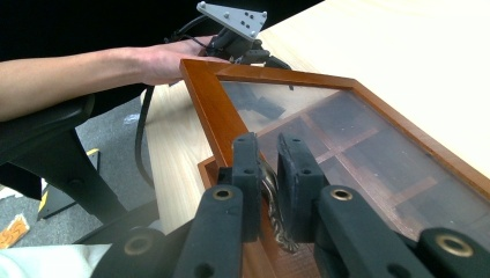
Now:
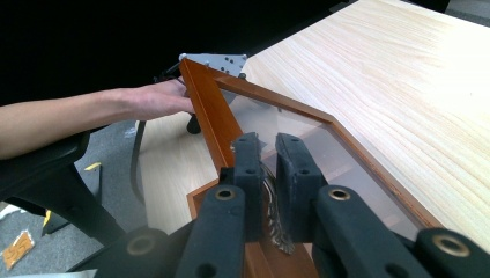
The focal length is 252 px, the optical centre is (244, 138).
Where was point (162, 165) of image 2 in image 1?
[170, 134]
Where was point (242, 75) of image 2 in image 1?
[257, 42]
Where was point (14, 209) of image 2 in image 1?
[9, 193]
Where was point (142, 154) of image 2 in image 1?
[149, 125]
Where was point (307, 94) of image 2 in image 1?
[326, 64]
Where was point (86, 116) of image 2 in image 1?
[91, 75]
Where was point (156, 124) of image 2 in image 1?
[163, 95]
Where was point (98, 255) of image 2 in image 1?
[98, 233]
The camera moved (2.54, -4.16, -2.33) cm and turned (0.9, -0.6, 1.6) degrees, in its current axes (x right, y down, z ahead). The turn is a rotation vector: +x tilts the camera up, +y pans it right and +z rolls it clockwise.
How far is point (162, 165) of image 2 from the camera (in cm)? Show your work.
Match in image 1: (170, 134)
Lens distortion: small
With the camera's turn undone = (170, 134) rotated by (-0.9, 0.6, -1.6) degrees = (173, 140)
Disparity in y = 140 - 165 = -25 px
Pixels from centre = 140 - 138 = 2 px
Depth = (focal length * move down - pixels from centre * move ahead) / disparity = (252 * (-4.16) - 2 * (-2.33)) / (-25) = (-1048.32 - (-4.66)) / (-25) = -1043.66 / (-25) = 41.7 cm
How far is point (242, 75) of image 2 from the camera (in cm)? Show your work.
Match in image 1: (257, 42)
Lens distortion: small
With the camera's turn undone = (257, 42) rotated by (-0.9, 0.6, -1.6) degrees = (257, 46)
Disparity in y = 46 - 75 = -29 px
Pixels from centre = 46 - 138 = -92 px
Depth = (focal length * move down - pixels from centre * move ahead) / disparity = (252 * (-4.16) - (-92) * (-2.33)) / (-29) = (-1048.32 - 214.36) / (-29) = -1262.68 / (-29) = 43.5 cm
